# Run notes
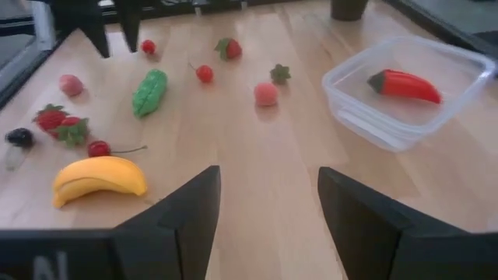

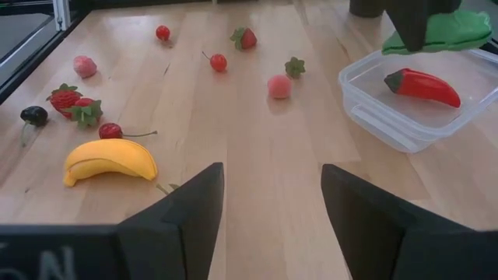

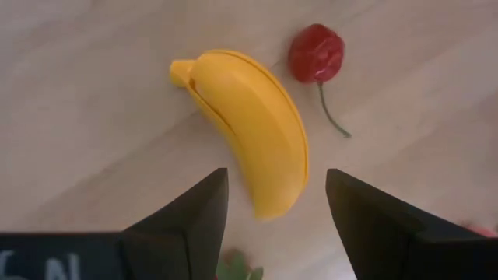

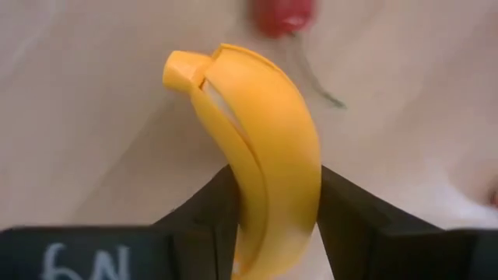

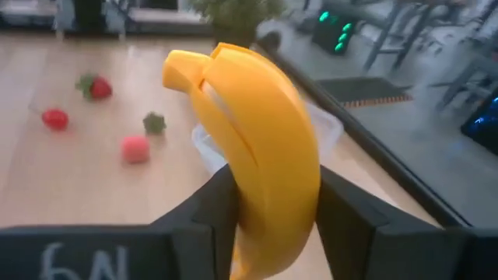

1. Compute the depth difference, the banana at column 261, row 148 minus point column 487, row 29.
-232.5 centimeters
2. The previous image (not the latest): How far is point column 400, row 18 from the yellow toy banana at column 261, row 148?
10.5 centimeters
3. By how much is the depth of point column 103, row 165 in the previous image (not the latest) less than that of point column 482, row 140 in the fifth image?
208.6 centimeters
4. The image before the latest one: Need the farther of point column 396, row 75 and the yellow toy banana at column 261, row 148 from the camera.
point column 396, row 75
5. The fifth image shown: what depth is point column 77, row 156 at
27.7 centimeters
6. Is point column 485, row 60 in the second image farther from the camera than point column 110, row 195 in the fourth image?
yep
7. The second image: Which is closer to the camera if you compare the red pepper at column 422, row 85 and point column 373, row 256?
point column 373, row 256
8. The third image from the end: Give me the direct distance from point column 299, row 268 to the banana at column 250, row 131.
13.6 centimeters
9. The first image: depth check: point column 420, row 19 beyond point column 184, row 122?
yep
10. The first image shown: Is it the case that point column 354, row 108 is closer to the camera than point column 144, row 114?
yep
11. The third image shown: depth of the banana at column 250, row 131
10.3 centimeters
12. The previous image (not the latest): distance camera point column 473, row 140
15.7 centimeters
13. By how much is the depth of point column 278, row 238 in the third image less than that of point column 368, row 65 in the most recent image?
293.9 centimeters
